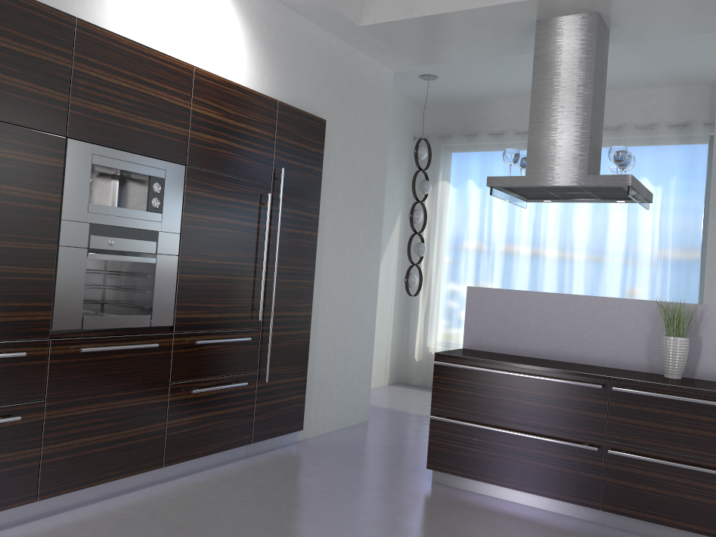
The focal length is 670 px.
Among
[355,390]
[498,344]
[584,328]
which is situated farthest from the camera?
[355,390]

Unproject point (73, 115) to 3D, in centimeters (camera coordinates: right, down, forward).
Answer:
(-141, -76, 333)

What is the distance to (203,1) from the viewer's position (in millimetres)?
4096

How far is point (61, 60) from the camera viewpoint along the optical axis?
3.25 meters

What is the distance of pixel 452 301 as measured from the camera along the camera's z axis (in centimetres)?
804

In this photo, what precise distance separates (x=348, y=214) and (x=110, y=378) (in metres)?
2.59

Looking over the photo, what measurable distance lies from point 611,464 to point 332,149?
3.07m

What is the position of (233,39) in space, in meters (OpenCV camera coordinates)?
(-0.81, -1.49, 4.34)

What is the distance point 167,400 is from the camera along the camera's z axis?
13.0ft

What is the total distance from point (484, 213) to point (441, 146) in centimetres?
103

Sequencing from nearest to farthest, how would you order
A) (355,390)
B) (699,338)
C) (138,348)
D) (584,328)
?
(138,348), (699,338), (584,328), (355,390)

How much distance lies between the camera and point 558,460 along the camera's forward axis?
156 inches

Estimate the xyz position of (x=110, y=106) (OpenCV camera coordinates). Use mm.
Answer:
(-1297, -849, 3507)

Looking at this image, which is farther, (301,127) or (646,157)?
(646,157)

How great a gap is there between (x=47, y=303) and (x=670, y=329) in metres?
3.44

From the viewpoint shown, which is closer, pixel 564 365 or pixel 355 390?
pixel 564 365

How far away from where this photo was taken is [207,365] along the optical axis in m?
4.23

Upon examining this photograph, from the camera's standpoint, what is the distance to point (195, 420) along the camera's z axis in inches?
164

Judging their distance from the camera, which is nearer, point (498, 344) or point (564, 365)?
point (564, 365)

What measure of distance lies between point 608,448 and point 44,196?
10.8 feet

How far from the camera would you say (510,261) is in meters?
7.69

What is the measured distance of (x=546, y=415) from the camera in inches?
158

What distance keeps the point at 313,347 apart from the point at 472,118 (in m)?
4.08
